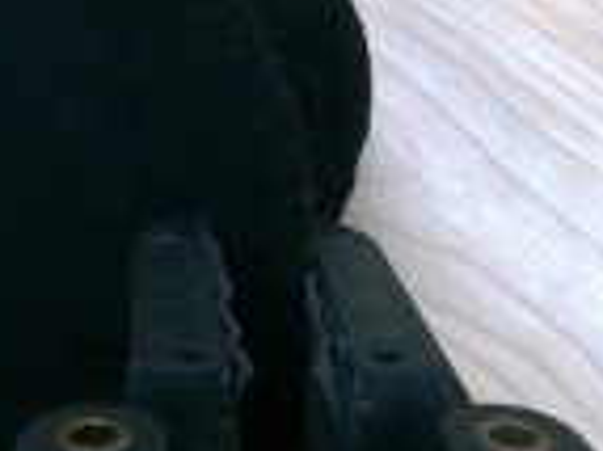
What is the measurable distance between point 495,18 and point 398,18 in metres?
0.01

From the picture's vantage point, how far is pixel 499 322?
133 mm

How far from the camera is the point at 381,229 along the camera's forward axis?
5.33 inches

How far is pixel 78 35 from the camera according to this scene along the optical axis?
0.12 m

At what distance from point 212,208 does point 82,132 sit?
0.02 metres

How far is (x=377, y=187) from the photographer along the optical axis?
136 mm

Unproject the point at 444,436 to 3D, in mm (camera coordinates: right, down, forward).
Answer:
(10, 16, 70)

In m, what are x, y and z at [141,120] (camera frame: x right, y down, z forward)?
(-0.020, -0.013, 0.110)

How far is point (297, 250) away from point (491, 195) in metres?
0.05

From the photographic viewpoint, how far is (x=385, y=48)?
139 millimetres

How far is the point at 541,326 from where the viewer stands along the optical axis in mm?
132

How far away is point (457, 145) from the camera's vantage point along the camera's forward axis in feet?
0.45

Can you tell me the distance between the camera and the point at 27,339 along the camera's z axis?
0.374ft

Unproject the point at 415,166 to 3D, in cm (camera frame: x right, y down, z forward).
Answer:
(1.6, -0.8, 13.6)

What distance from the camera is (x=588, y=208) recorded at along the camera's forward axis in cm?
13.4

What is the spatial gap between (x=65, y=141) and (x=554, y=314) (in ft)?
0.23
